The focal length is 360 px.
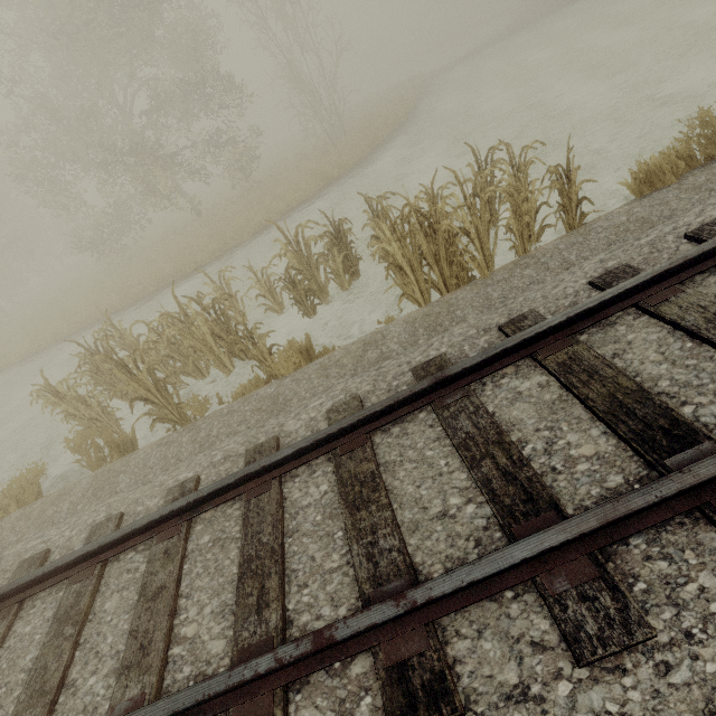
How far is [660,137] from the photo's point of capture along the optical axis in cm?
723

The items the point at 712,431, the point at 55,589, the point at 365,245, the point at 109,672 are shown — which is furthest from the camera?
the point at 365,245

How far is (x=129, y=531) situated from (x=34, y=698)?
1.21m

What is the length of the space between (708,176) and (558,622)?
5457 millimetres

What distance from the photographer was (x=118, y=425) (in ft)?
23.0

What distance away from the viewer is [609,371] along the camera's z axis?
2758 mm

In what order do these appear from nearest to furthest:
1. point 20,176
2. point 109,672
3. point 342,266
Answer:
1. point 109,672
2. point 342,266
3. point 20,176

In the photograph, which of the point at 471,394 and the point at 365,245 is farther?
the point at 365,245

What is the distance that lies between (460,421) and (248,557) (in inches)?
80.5

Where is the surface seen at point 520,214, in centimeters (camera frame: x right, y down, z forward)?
(242, -214, 533)

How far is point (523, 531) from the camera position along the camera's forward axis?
220cm

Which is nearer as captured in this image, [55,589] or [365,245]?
[55,589]

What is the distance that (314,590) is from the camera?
2529mm

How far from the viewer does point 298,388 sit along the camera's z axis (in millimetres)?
4672

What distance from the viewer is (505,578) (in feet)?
6.72

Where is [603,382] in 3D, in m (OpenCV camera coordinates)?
(1.86, 0.18, 2.71)

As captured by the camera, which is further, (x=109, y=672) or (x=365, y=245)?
(x=365, y=245)

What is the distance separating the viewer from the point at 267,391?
4934 mm

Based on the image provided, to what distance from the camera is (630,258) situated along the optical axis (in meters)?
3.65

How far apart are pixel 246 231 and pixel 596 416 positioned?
15464 mm

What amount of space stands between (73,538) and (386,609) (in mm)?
4039

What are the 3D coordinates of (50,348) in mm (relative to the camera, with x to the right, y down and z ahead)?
(-13484, -418, 15719)
